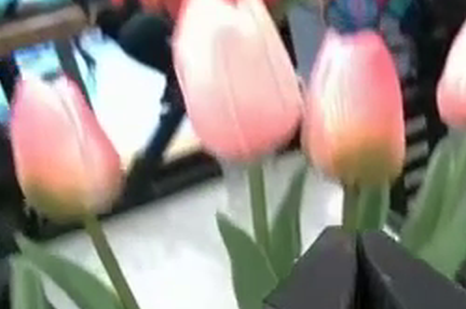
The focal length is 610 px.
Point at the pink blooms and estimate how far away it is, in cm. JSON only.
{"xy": [235, 73], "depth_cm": 16.1}
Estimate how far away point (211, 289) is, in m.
0.578
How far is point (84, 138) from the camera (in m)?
0.187
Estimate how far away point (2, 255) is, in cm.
68.6
